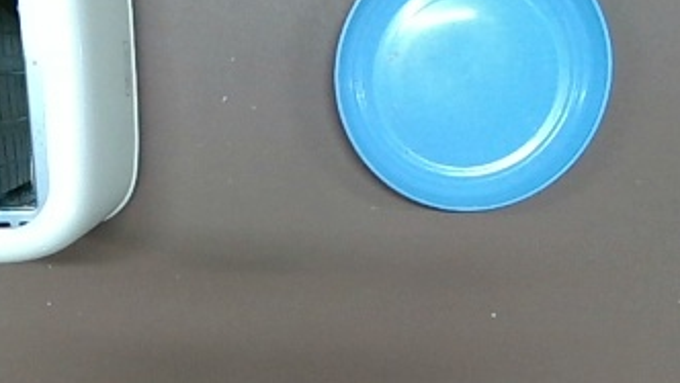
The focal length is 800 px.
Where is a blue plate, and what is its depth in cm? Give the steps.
Location: (472, 72)
Edges: (336, 70), (611, 70)
Size in the image = 611 - 336 = 275 px
Real size ≈ 19.6 cm
Distance from the camera = focal length · real size / size in the image = 800 · 19.6 / 275 = 57.0 cm
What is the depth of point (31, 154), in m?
0.446
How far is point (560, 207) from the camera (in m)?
0.610
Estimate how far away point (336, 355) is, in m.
0.637
